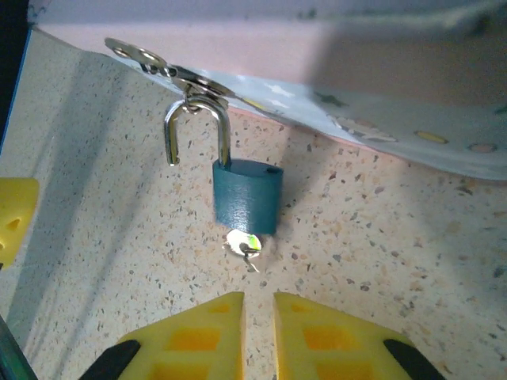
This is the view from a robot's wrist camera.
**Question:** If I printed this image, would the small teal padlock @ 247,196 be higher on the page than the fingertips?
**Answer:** Yes.

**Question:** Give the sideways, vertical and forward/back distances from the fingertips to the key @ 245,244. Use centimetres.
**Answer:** Left by 0 centimetres, up by 0 centimetres, forward by 3 centimetres.

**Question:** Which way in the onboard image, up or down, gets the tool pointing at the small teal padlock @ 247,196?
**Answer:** Up.

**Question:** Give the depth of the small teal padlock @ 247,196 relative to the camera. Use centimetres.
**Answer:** Approximately 11 centimetres.

